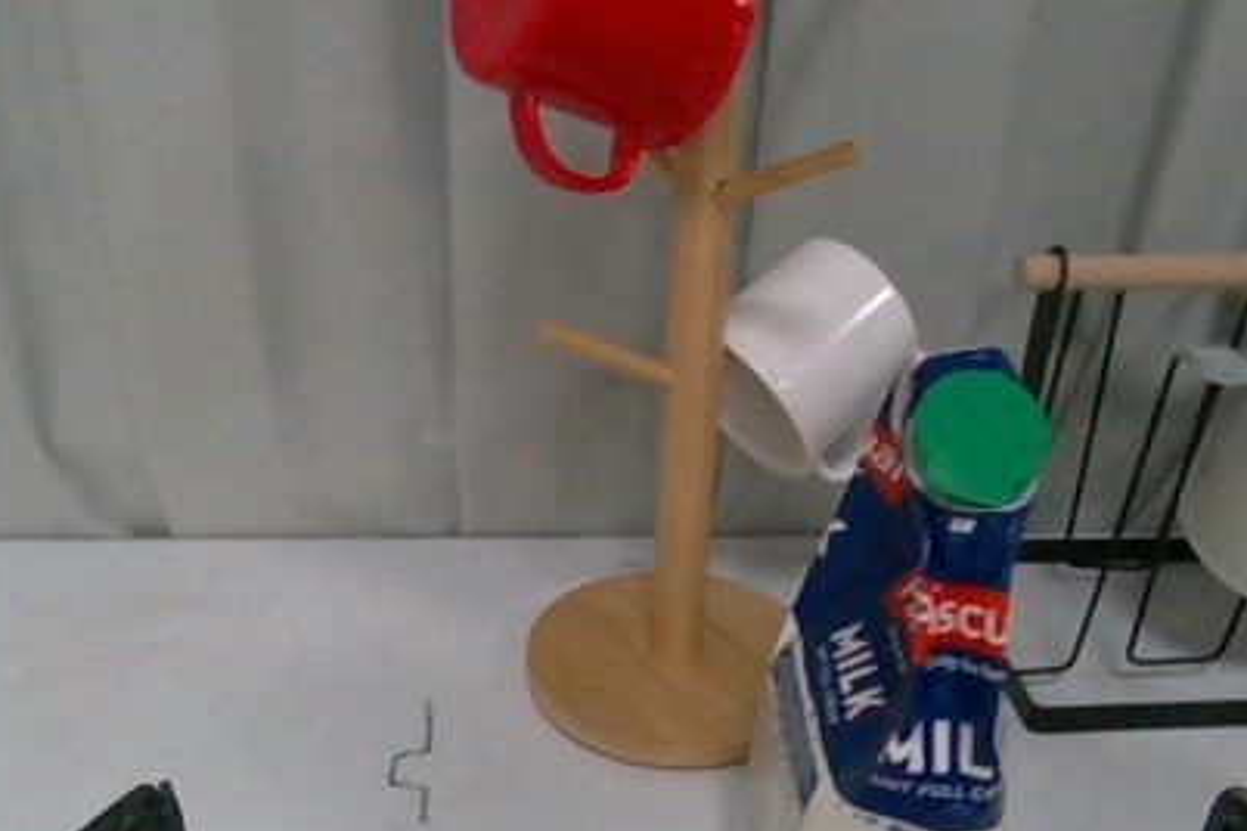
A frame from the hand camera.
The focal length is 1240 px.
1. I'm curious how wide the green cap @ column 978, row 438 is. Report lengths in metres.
0.03 metres
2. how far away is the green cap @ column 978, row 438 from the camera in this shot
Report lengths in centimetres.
27 centimetres
